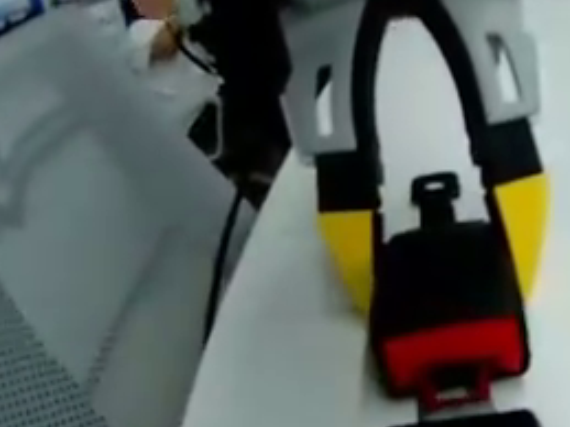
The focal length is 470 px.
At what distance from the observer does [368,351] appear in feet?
0.574

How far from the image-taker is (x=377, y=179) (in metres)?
0.174

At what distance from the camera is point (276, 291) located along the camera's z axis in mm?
232

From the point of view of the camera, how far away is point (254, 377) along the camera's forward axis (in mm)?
187

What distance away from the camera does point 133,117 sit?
10.98 inches

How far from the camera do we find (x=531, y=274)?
6.09 inches

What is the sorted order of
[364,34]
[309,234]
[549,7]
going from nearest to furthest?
[364,34]
[309,234]
[549,7]

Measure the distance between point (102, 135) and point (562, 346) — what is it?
0.257 meters

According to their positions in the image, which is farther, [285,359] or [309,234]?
[309,234]

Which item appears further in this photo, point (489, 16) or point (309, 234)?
point (309, 234)

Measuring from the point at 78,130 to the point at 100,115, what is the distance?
0.020 meters

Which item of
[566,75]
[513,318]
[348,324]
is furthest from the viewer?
[566,75]

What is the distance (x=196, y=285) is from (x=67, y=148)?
0.109 meters

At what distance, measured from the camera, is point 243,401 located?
0.179 meters

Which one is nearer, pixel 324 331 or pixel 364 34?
pixel 364 34

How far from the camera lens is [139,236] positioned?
0.835ft

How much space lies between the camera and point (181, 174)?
0.953 feet

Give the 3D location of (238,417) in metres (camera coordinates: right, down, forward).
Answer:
(-0.022, 0.078, 0.173)

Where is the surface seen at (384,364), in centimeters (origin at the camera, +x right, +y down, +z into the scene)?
(3.1, 4.8, 14.1)

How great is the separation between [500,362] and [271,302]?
0.122m

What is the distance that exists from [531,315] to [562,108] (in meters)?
0.225

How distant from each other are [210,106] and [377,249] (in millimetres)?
1629

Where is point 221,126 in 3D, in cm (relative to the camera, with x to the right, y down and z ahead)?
(-24.3, -31.1, 166.4)
